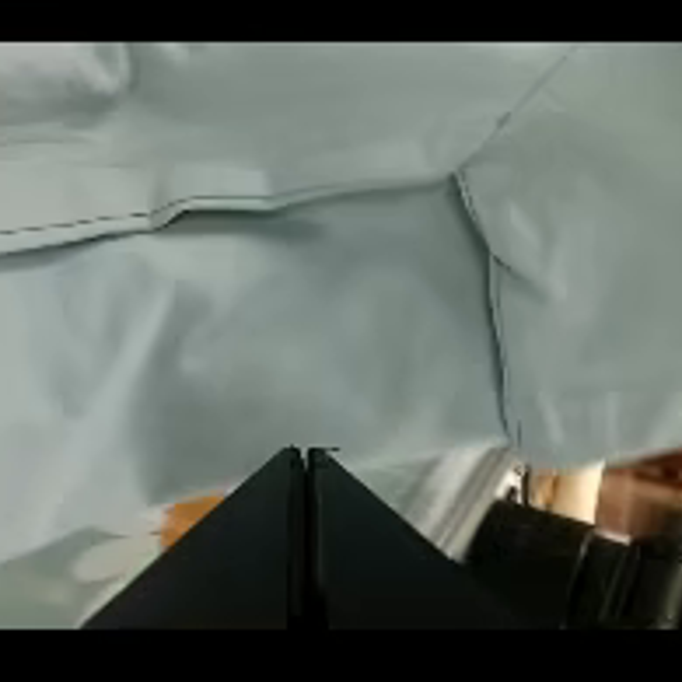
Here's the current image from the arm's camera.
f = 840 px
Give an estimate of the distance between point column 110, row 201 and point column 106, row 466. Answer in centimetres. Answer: Roughly 8.6 centimetres.
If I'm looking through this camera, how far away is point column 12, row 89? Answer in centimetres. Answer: That's 22.0 centimetres.
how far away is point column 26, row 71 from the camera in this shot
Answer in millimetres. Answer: The camera is 222 millimetres from point column 26, row 71.
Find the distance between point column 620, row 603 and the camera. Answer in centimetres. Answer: About 48.8 centimetres.
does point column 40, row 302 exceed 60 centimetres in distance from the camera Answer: No
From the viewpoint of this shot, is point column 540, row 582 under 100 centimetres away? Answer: Yes
